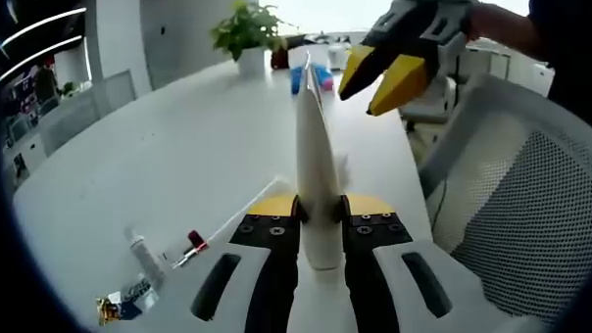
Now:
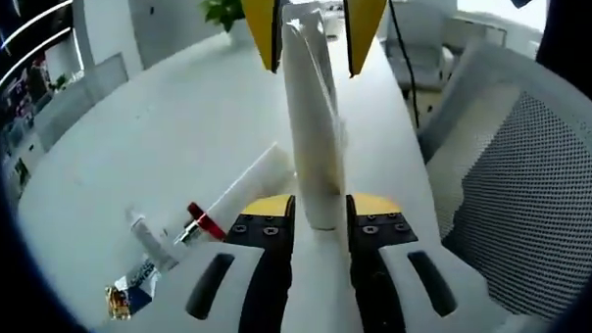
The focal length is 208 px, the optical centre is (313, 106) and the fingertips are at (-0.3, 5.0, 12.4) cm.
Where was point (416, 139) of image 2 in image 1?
[416, 170]
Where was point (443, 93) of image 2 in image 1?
[447, 125]
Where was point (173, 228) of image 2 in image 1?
[173, 253]
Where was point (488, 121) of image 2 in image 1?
[489, 153]
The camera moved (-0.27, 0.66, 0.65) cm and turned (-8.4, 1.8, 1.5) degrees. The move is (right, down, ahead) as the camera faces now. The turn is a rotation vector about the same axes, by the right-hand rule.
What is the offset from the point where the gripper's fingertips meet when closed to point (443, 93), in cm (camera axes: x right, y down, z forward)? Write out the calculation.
Same point in image 1: (447, 125)
Lens distortion: too large to triangulate
Depth ≈ 24.7 cm
Right of the camera ≈ 17.9 cm
Down from the camera ≈ -1.8 cm
Offset = (right, down, depth) - fingertips = (17.9, -1.8, 24.7) - (-0.3, 5.0, 12.4) = (18.2, -6.8, 12.3) cm
If I closed now, would that point be between the fingertips? no
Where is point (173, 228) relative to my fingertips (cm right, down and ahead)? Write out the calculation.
Same point in image 1: (173, 253)
Lens distortion: too large to triangulate
Depth ≈ 13.8 cm
Right of the camera ≈ -13.3 cm
Down from the camera ≈ 11.6 cm
Offset = (right, down, depth) - fingertips = (-13.3, 11.6, 13.8) - (-0.3, 5.0, 12.4) = (-13.0, 6.6, 1.4) cm
If I closed now, would that point be between the fingertips? no
